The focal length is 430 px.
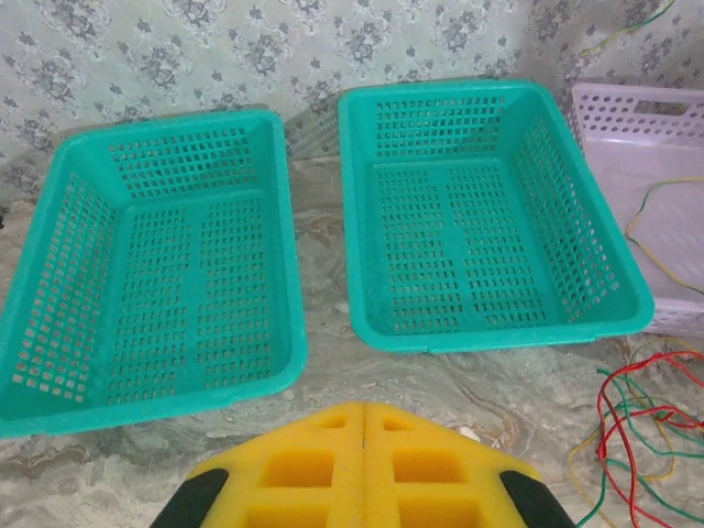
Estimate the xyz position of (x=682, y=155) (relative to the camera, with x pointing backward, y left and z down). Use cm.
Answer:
(-60.4, -46.0, -15.4)

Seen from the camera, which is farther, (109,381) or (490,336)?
(109,381)

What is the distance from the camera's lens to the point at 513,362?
1.478ft

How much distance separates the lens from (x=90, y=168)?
517 mm

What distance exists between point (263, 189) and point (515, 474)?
1.822ft

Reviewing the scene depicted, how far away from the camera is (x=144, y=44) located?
0.458 meters

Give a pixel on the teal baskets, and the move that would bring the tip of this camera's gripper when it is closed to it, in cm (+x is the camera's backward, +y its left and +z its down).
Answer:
(288, 220), offset (-33.4, 6.9, -7.9)

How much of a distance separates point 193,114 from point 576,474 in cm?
57.3

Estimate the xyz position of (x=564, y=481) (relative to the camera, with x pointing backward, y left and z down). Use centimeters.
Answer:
(-38.7, -18.8, 19.6)

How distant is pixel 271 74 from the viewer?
0.510 m

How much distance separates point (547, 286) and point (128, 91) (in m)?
0.534

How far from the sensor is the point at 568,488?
384mm

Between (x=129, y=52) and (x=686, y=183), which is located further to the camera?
(x=686, y=183)

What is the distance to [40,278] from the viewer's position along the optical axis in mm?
410

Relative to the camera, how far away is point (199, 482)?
0.199 feet

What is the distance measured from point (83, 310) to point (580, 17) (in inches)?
26.20

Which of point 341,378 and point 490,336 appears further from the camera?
point 341,378

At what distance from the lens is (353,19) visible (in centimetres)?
47.5
